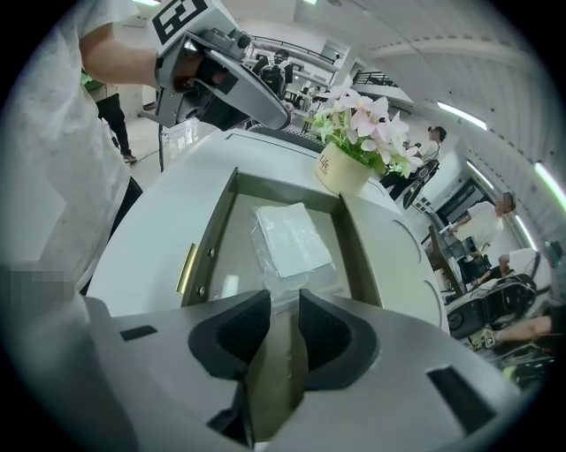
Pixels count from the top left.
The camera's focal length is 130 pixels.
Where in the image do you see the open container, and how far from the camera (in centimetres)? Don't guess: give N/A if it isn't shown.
(216, 230), 12.2 cm
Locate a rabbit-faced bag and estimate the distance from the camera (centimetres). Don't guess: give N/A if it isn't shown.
N/A
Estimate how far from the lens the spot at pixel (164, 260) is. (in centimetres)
9.8 cm
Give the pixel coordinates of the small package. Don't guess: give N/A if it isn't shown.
(290, 236)
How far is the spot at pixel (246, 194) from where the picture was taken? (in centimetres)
17.4 cm
